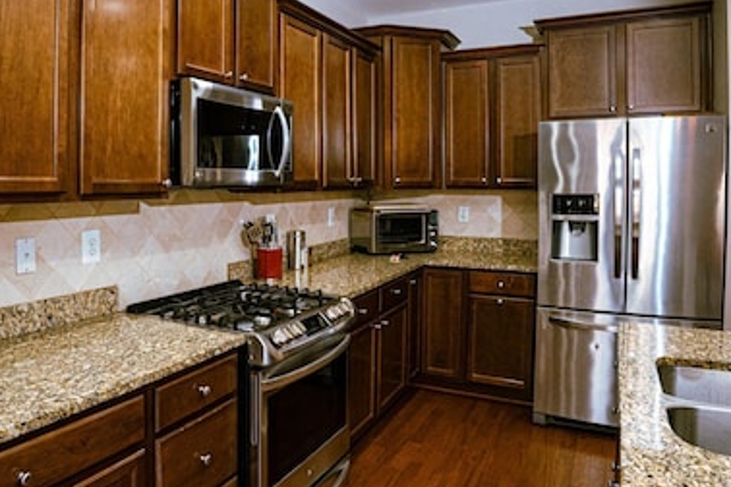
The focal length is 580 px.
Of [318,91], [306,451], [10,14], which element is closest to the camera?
[10,14]

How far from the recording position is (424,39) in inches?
164

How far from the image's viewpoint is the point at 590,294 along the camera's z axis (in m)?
3.67

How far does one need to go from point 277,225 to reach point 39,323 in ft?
5.61

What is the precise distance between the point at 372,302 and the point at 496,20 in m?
2.49

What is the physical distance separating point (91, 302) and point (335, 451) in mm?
1281

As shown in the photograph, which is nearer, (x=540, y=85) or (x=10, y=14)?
(x=10, y=14)

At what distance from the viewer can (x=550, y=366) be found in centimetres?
380

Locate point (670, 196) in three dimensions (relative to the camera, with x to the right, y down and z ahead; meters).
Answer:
(1.63, -0.28, 3.47)

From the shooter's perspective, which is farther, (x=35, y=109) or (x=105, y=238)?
(x=105, y=238)

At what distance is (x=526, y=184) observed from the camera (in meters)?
4.20

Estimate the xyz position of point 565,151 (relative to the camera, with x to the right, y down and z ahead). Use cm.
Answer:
(116, -56, 364)

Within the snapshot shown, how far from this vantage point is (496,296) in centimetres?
400

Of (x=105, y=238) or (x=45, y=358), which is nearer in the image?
(x=45, y=358)

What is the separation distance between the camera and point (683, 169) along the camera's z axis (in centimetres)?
343

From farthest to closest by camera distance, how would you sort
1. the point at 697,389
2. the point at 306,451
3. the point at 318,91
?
the point at 318,91, the point at 306,451, the point at 697,389

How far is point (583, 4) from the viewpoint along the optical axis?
13.8 feet

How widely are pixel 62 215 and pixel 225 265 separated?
1080mm

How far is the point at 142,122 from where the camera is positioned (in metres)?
1.96

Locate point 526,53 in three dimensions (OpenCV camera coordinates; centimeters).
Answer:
(108, -132, 413)

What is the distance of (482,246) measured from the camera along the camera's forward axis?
463 centimetres

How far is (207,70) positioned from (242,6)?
40 cm

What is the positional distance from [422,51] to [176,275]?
252cm
